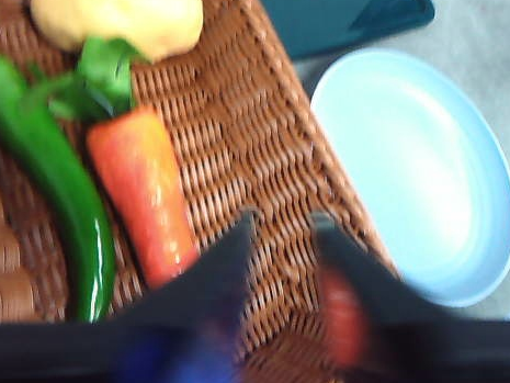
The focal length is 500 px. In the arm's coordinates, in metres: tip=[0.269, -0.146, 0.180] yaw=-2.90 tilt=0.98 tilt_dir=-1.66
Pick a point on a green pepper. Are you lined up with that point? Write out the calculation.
Green pepper: at (38, 164)
Going straight down, the gripper lands at: (145, 325)
Error right in the picture ≈ -0.068 m
Error up in the picture ≈ 0.060 m
Picture right, in the arm's axes = (cos(yaw), sin(yaw)) = (cos(-2.90), sin(-2.90)) = (-0.971, -0.239)
Picture up, in the arm's axes = (-sin(yaw), cos(yaw)) = (0.239, -0.971)
Move = error right · picture right + error up · picture up = -0.068 · (-0.971, -0.239) + 0.060 · (0.239, -0.971) = (0.080, -0.042) m
New position = tip + move = (0.269, -0.146) + (0.080, -0.042) = (0.349, -0.188) m
Length of the move = √(0.080² + (-0.042)²) = 0.090 m
Lined up (within 0.02 m)? 0.090 ≥ 0.02, so no
